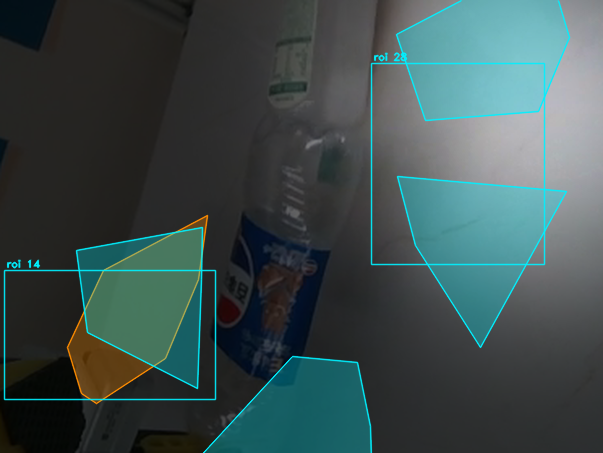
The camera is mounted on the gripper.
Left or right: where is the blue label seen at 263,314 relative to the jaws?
left

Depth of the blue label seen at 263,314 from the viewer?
approximately 33.8cm

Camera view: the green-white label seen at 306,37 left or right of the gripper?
left

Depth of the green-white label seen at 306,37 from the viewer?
approximately 42.9cm

